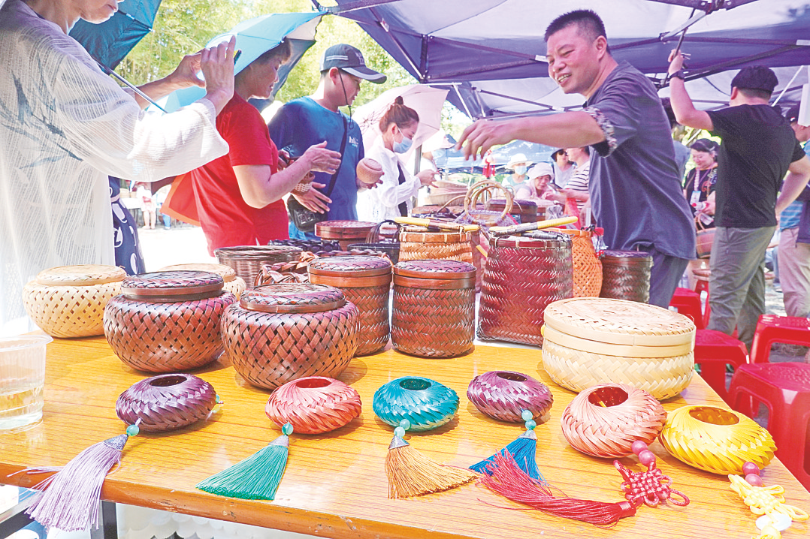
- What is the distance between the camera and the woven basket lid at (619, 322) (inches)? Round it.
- It's about 34 inches away.
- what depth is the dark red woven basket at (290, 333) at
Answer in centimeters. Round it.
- 82 centimeters, roughly.
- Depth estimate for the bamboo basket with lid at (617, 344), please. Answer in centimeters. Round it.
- Roughly 85 centimeters from the viewpoint.
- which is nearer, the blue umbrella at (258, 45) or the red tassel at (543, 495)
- The red tassel is the nearer one.
